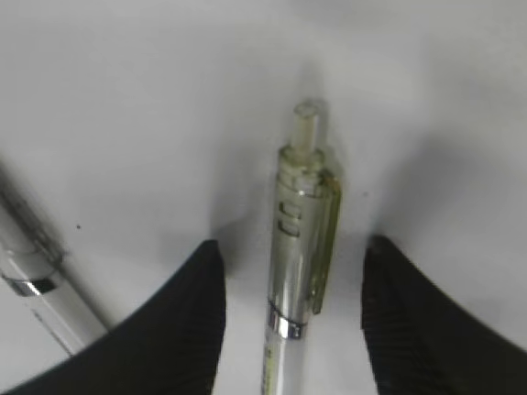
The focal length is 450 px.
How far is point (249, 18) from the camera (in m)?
0.096
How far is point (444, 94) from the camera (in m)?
0.100
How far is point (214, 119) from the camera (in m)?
0.106
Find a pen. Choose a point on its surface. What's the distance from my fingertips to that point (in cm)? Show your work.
Where the fingertips would meet: at (291, 252), depth ≈ 12.1 cm
Pen: at (308, 192), depth ≈ 10.3 cm
Ahead = object depth − fingertip depth = 10.3 − 12.1 = -1.8 cm
Right of the fingertips ≈ 0.4 cm
Down from the fingertips ≈ -1.7 cm
Distance = √(ahead² + right² + down²) = √((-1.8)² + 0.4² + (-1.7)²) = 2.5 cm
